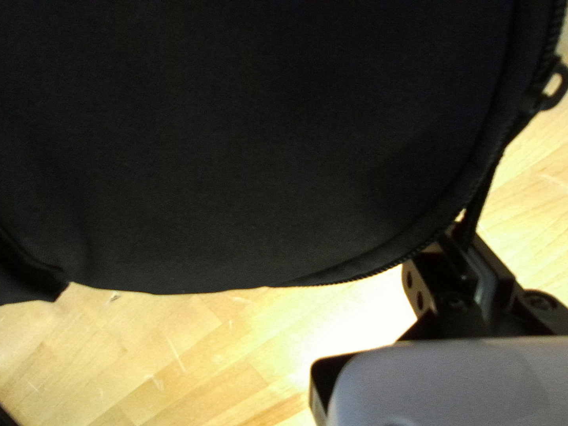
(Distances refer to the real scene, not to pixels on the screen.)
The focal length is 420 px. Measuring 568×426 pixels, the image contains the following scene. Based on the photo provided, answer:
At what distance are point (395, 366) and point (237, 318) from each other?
220 mm

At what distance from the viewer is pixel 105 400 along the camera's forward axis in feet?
1.191

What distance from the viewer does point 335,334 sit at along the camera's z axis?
26.2 cm

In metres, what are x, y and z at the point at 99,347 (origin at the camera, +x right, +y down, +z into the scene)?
(-0.154, 0.113, 0.341)

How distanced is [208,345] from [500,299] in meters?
0.227

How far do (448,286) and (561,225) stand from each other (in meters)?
0.116

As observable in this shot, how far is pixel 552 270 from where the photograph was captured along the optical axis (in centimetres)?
20.8

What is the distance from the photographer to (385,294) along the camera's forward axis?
0.795 ft

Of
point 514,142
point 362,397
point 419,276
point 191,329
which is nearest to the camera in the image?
point 362,397

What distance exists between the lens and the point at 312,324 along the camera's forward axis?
0.265 metres

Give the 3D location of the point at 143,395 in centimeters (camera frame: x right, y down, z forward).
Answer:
(-11.8, 15.3, 34.3)

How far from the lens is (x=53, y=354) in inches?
14.37

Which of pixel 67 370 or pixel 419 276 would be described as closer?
pixel 419 276

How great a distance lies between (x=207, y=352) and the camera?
304mm

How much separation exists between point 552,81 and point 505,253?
0.083 m

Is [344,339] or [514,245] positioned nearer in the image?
[514,245]

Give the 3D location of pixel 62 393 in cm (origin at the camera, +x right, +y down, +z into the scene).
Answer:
(-20.8, 16.9, 38.1)

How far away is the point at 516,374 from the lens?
2.86 inches

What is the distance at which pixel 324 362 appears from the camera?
104 mm

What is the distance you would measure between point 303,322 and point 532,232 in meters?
0.139

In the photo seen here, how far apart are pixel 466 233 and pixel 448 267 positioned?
0.016 meters

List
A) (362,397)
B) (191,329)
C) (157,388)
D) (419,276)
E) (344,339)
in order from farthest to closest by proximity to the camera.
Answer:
(157,388)
(191,329)
(344,339)
(419,276)
(362,397)

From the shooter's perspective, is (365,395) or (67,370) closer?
(365,395)
